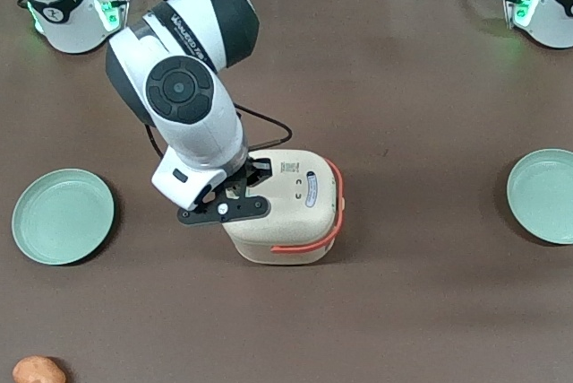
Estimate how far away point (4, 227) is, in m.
1.147
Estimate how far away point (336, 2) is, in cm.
132.7
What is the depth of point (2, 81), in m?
1.274
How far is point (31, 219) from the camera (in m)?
1.153
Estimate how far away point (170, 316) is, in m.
1.092
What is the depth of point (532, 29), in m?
1.269
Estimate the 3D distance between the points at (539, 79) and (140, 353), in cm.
97.9
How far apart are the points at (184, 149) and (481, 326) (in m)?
0.668
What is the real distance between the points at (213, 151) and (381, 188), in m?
0.565
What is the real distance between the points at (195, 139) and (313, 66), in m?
0.698
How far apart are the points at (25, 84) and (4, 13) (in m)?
0.216
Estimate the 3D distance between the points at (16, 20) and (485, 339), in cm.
121.2
